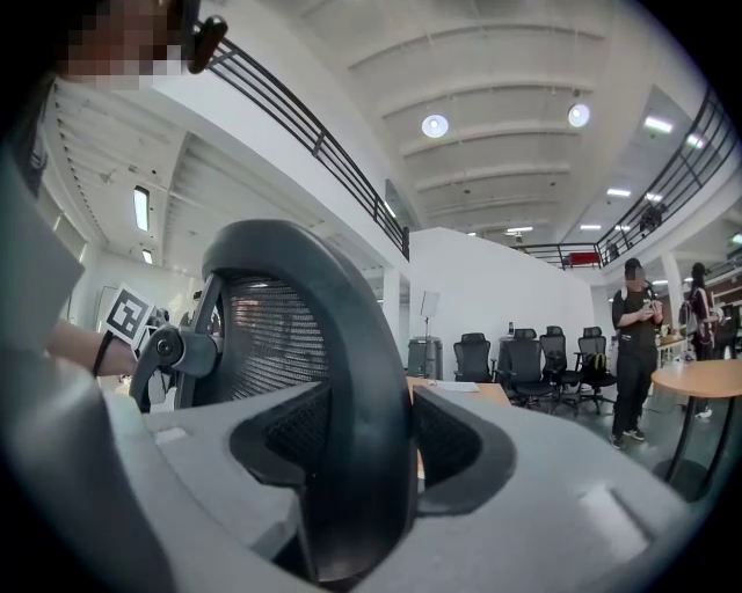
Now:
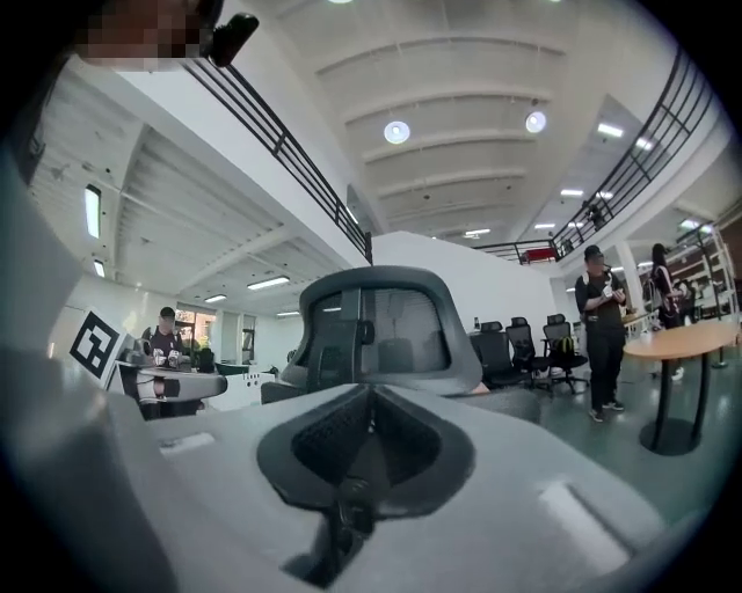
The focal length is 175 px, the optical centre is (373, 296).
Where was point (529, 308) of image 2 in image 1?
[565, 317]
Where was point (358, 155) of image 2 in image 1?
[396, 149]
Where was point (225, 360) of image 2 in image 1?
[264, 342]
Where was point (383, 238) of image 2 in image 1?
[420, 233]
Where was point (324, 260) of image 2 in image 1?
[362, 255]
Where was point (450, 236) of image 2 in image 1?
[491, 233]
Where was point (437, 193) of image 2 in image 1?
[478, 188]
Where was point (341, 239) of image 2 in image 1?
[379, 235]
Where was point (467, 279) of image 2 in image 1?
[505, 281]
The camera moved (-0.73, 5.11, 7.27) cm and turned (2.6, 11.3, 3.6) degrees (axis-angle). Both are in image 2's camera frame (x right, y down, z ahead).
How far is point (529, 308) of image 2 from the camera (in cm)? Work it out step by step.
In image 1: (565, 317)
Lens distortion: too large to triangulate
Estimated depth ≈ 282.4 cm
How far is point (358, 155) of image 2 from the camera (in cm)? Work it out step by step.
In image 1: (396, 149)
Lens distortion: too large to triangulate
Estimated depth ≈ 418.1 cm
